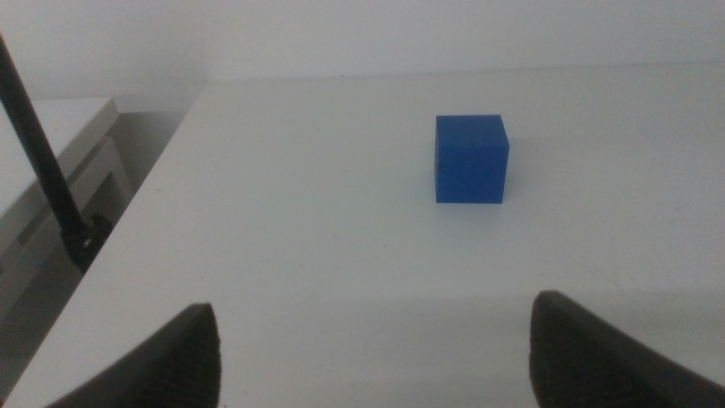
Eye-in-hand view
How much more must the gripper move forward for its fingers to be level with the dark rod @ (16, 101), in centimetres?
The dark rod @ (16, 101): 28.1 centimetres.

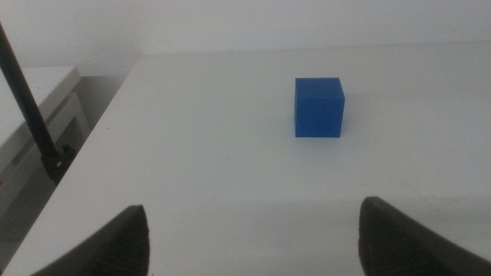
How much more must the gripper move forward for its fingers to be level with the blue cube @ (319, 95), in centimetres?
The blue cube @ (319, 95): 24.5 centimetres.

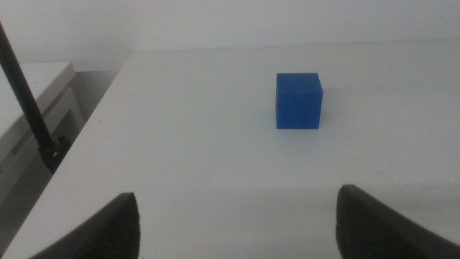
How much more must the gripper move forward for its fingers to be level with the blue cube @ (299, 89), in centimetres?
The blue cube @ (299, 89): 24.6 centimetres.

